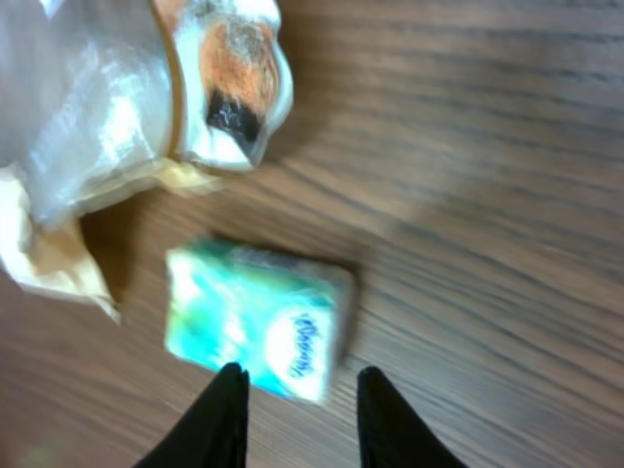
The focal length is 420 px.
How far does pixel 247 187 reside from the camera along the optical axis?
0.18 meters

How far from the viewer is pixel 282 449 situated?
0.708ft

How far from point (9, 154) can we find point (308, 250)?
123 millimetres

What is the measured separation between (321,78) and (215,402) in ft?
0.40

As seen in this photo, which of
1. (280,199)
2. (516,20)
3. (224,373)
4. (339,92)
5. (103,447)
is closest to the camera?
(224,373)

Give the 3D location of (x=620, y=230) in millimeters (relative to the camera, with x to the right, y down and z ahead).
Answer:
(97, -1, 131)

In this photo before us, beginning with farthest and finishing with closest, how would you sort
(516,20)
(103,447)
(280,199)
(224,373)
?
(103,447) → (280,199) → (516,20) → (224,373)

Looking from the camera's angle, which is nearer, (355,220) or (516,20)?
(516,20)

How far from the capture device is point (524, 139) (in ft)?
0.44

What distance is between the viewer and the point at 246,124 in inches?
5.20

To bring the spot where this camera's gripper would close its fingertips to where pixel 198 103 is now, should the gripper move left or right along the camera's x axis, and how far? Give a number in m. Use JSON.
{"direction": "left", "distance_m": 0.035}

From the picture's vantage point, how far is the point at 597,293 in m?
0.14

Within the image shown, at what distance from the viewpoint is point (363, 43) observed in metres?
0.15

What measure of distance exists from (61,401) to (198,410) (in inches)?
11.14

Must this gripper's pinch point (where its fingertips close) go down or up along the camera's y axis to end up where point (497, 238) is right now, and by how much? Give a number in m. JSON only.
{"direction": "up", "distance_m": 0.033}

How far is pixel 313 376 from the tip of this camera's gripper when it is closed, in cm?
6.9

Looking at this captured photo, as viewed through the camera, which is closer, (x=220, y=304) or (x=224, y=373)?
(x=224, y=373)

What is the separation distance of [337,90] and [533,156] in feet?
0.23

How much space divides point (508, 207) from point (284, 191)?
3.38 inches

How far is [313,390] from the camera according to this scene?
0.535 feet

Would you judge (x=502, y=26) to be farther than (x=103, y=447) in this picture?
No

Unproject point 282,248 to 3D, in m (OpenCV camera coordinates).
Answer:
(-0.013, 0.006, 0.184)

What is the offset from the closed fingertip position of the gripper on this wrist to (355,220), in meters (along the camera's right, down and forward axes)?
(0.017, -0.040, 0.072)

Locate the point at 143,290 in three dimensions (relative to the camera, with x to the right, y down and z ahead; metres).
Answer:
(-0.091, 0.030, 0.227)

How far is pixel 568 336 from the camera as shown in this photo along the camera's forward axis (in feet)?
0.48

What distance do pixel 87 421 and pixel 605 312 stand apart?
0.31 metres

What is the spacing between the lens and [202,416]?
69mm
